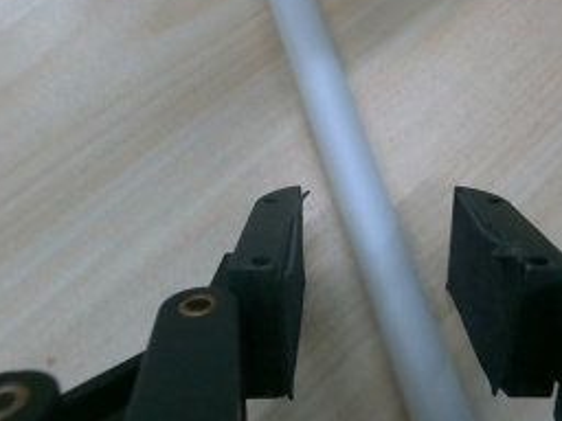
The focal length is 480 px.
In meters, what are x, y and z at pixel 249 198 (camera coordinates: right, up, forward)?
(-0.008, 0.003, 0.121)

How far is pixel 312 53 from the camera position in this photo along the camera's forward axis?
0.417 ft

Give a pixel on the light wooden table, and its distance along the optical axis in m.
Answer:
(42,97), 0.136 m

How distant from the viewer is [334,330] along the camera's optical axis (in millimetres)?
108

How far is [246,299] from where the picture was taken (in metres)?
0.073

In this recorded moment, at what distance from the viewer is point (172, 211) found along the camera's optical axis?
0.122 metres

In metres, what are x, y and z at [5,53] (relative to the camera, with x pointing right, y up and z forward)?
(-0.076, 0.044, 0.142)

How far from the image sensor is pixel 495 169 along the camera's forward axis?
11.5 cm

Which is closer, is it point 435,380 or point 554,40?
point 435,380

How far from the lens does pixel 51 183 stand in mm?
128

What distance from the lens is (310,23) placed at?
131 millimetres

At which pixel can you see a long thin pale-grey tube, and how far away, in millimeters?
[361, 205], 115 millimeters

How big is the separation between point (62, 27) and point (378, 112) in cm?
9.4

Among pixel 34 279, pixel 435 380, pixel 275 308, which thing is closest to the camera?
pixel 275 308

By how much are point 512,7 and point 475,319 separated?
0.099 metres

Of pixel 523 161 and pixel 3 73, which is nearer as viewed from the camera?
pixel 523 161

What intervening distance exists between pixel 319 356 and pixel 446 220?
4.4cm

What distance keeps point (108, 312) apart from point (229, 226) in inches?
1.31

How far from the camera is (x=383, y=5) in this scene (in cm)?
13.5
